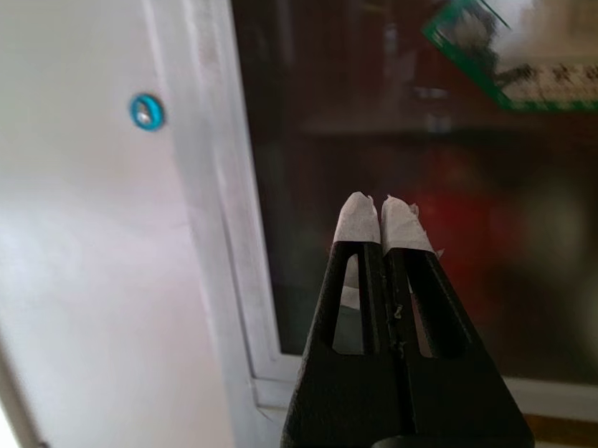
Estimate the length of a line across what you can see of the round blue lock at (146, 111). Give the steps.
Physical span ≈ 4.8 cm
Opposite edges: (146, 94), (146, 130)
Span in the image = 130 - 94 = 36 px
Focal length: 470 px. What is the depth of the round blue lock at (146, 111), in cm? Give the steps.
Distance = focal length * physical span / span in the image = 470 * 4.8 / 36 = 62.7 cm
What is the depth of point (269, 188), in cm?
40.8
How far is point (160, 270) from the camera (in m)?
0.755
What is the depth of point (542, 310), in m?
0.400
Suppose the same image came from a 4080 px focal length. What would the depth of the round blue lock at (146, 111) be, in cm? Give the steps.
Distance = focal length * physical span / span in the image = 4080 * 4.8 / 36 = 544.0 cm
